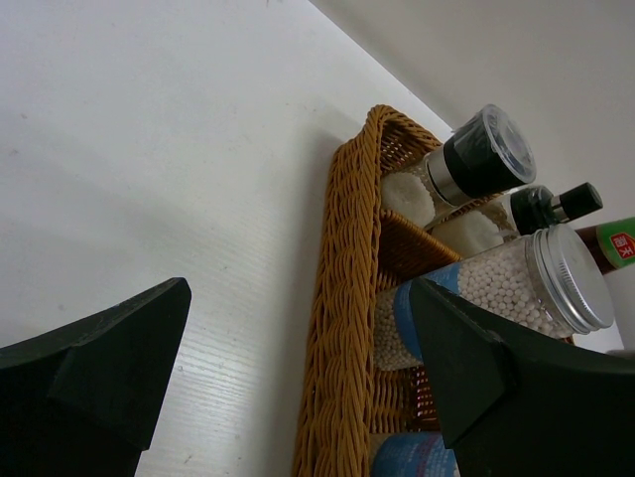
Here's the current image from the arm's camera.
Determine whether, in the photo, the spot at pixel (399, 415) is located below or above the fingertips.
Below.
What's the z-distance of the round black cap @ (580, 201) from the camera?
310 mm.
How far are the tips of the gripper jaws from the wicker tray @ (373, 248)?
116 mm.
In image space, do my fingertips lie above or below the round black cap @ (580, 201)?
Below.
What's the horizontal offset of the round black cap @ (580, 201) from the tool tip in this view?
Right: 224 mm.
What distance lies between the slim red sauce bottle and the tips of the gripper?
309 mm.
